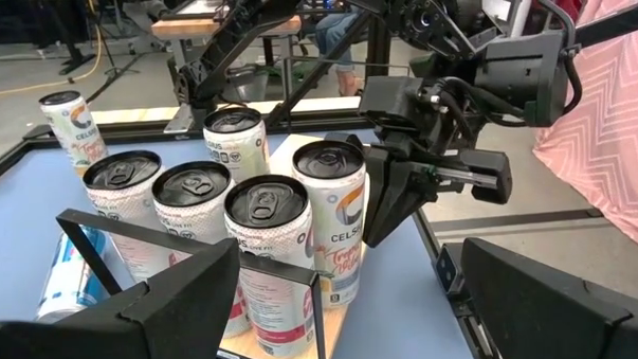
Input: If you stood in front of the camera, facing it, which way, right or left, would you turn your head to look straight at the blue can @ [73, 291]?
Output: Right
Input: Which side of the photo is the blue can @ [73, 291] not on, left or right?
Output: Right
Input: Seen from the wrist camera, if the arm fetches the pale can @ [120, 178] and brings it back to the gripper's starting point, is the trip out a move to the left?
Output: Yes
